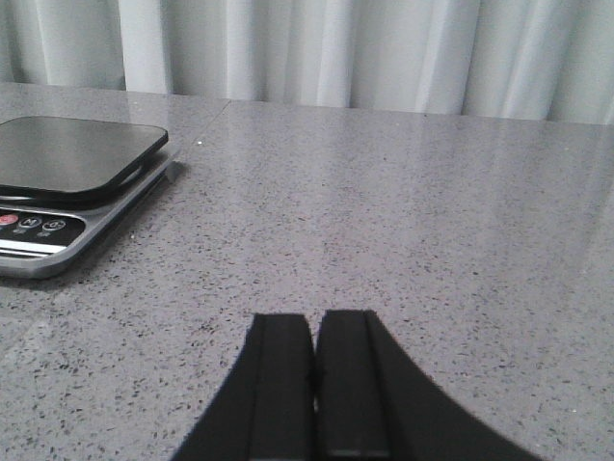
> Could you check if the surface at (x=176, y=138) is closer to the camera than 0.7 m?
Yes
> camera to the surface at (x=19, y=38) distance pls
Approx. 0.692 m
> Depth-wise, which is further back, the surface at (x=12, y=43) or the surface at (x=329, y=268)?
The surface at (x=12, y=43)
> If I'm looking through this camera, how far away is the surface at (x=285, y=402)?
Approx. 0.078 m
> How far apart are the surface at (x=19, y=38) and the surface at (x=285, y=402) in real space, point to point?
Approx. 0.805 m
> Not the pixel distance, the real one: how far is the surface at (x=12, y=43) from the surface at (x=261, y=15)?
Approx. 0.375 m
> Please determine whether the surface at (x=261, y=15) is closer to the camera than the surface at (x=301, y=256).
No
